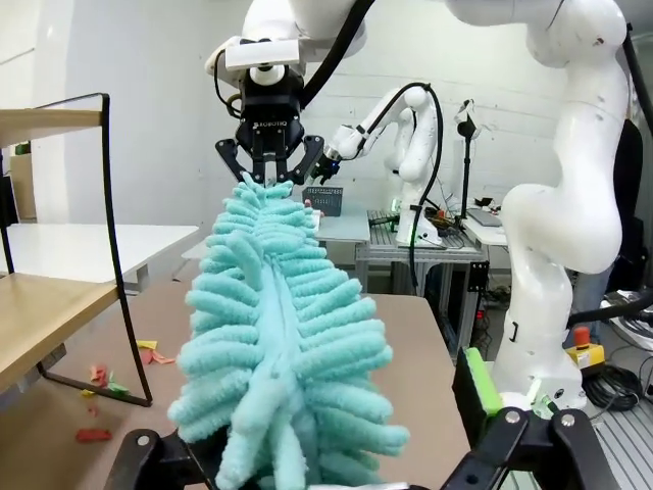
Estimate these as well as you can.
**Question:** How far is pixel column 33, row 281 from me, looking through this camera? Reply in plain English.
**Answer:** 34.4 centimeters from the camera.

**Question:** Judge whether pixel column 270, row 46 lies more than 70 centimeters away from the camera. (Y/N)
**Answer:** N

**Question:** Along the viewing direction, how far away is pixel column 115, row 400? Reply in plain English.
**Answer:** It's about 39.3 centimeters away.

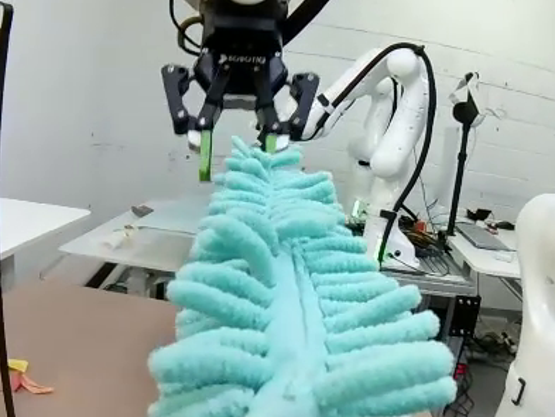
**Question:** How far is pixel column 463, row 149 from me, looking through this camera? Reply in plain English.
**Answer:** 202.8 centimeters from the camera.

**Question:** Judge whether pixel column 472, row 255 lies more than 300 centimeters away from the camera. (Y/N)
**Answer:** N

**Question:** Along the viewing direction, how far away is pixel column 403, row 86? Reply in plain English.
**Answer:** It's about 161.6 centimeters away.

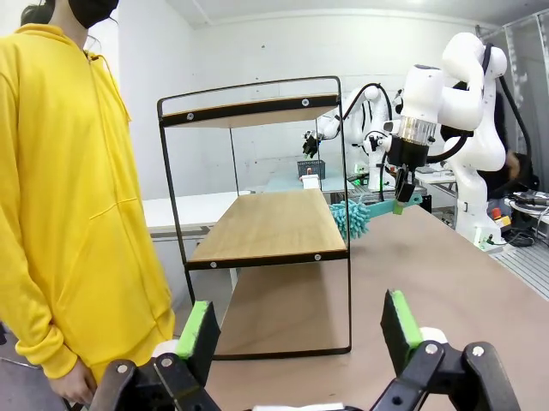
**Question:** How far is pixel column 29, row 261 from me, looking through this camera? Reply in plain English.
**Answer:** 36.6 centimeters from the camera.

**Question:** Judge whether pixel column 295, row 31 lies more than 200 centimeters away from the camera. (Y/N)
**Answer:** Y

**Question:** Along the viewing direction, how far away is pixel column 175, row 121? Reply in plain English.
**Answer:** It's about 33.4 centimeters away.

